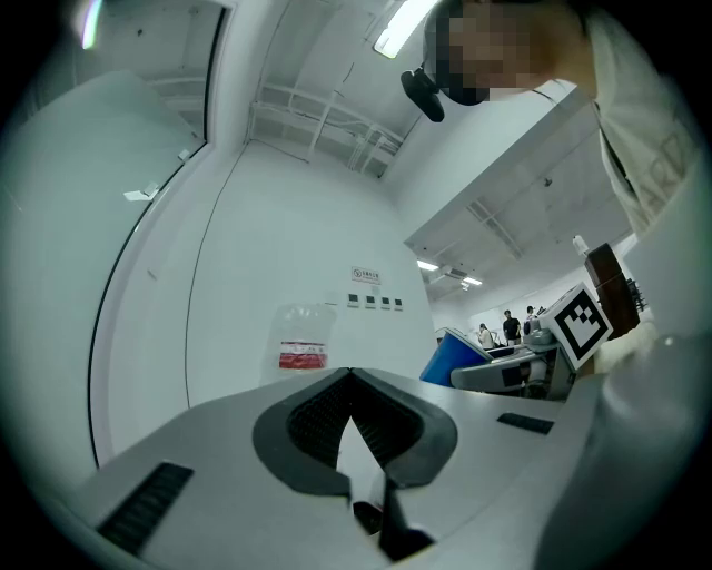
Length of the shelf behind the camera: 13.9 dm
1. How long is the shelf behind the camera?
The shelf behind the camera is 13.9 dm long.
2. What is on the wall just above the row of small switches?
A small sign
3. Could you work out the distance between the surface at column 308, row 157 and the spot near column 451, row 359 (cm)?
221 cm
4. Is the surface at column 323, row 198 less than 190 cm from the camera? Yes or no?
Yes
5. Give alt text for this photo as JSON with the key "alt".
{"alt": "Fisheye view past a black-tipped gripper into a white room, with a person leaning in at the upper right"}
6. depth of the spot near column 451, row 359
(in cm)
18 cm
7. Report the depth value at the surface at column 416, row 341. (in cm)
129 cm
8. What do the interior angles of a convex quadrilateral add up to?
360 degrees
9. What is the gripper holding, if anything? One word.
Nothing
